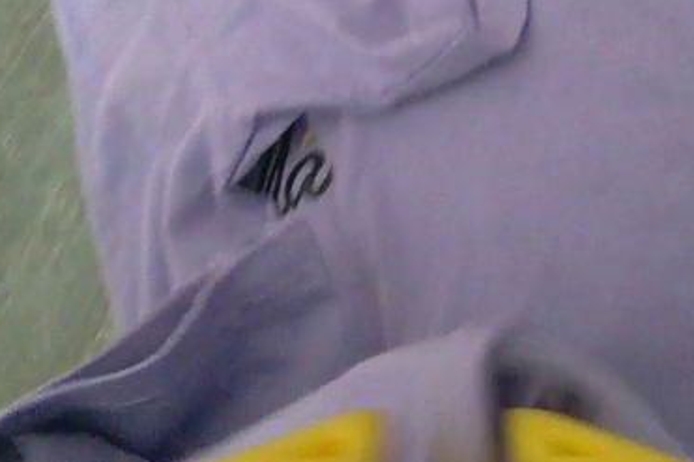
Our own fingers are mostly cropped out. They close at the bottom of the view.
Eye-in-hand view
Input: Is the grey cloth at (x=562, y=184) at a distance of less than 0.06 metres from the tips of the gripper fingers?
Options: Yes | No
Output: No
